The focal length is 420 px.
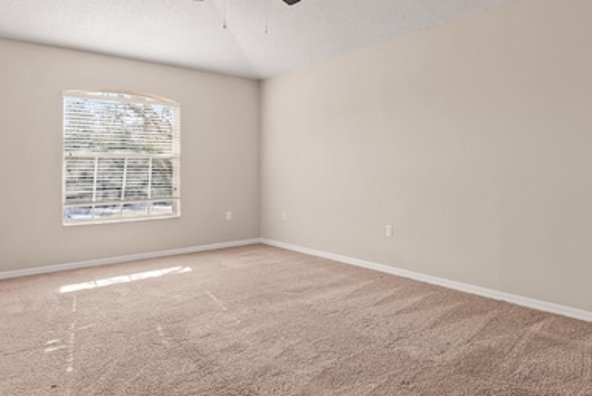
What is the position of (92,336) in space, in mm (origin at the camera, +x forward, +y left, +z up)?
(3037, 1353, -916)

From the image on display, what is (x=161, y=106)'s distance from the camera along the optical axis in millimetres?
5711

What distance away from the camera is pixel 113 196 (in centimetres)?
545

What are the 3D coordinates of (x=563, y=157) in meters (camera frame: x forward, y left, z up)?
(3.14, -2.10, 0.32)

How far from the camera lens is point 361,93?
4841 millimetres

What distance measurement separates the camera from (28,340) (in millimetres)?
2991

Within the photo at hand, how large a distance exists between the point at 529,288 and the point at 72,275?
4517 millimetres

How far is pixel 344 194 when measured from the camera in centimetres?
515

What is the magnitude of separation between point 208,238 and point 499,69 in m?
4.35

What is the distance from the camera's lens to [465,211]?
3823mm

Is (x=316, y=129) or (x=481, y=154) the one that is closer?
(x=481, y=154)

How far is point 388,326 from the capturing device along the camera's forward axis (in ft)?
10.00

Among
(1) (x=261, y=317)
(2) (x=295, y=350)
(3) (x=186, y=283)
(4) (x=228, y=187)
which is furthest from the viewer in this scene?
(4) (x=228, y=187)

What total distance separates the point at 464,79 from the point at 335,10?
1414 mm

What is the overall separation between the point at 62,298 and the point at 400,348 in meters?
2.96

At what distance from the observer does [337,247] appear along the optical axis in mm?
5292

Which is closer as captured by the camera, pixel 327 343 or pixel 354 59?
pixel 327 343

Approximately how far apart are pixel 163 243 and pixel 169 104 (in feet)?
6.00

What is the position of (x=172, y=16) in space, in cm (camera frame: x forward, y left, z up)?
(424, 121, 182)

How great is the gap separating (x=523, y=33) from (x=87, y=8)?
12.9ft

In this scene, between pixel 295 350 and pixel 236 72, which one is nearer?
pixel 295 350

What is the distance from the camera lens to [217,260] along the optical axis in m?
5.41

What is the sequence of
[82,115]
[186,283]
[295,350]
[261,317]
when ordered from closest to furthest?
[295,350] → [261,317] → [186,283] → [82,115]
